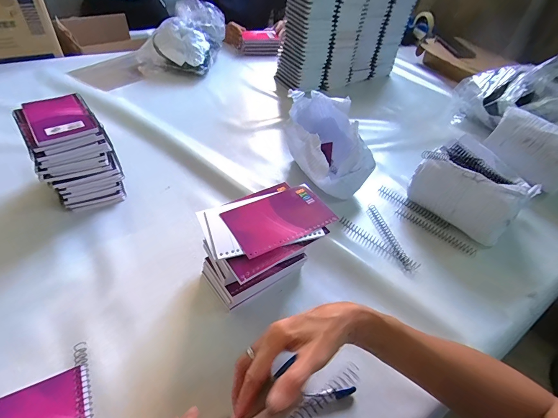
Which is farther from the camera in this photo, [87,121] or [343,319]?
[87,121]

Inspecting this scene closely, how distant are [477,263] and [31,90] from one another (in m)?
1.101

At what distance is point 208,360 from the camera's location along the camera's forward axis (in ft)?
1.359

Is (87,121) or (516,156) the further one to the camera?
(516,156)

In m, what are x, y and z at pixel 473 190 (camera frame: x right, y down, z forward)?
(0.325, -0.030, 0.531)

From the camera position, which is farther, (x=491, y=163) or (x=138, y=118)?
(x=138, y=118)

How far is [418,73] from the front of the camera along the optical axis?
119.7 cm

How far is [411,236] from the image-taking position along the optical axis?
1.897 ft

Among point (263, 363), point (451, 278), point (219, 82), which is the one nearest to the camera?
point (263, 363)

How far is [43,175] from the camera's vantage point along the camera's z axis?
19.87 inches

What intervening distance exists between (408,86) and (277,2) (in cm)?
75.2

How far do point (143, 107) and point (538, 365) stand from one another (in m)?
1.593

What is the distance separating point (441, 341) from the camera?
33.8 centimetres

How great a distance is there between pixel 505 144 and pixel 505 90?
0.202 meters

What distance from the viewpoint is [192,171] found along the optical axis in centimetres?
65.2

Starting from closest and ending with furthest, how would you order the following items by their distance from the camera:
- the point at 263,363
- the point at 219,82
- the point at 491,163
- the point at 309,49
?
the point at 263,363
the point at 491,163
the point at 309,49
the point at 219,82

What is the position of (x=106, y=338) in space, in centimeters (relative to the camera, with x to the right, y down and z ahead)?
(-21.4, 16.1, 40.5)

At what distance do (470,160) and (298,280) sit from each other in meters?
0.453

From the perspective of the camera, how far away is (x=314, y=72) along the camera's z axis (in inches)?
37.96

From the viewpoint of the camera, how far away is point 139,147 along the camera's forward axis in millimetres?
697

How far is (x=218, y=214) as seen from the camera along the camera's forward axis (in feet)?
1.306

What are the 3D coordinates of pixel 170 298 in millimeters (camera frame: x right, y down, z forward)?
(-152, 126, 456)

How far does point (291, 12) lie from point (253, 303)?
0.832 meters
